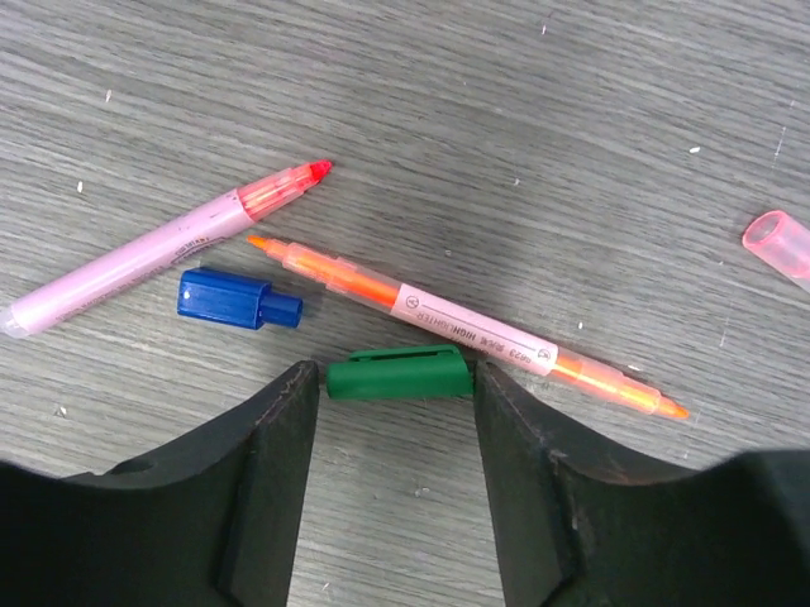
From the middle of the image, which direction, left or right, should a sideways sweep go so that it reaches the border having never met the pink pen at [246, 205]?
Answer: right
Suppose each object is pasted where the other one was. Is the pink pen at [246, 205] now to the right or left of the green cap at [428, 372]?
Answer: right
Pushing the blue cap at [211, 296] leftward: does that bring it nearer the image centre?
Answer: no
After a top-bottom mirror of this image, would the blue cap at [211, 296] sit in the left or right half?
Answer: left
